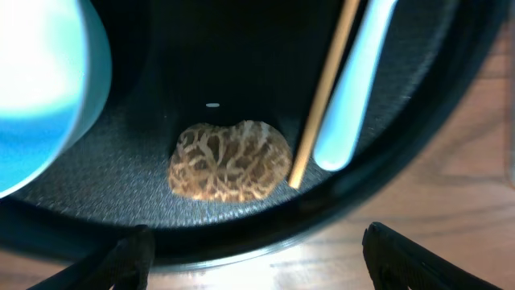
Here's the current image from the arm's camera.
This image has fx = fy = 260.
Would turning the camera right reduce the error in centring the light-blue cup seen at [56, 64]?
No.

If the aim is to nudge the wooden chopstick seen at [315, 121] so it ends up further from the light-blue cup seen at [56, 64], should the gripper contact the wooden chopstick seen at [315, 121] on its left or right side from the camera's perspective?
Left.

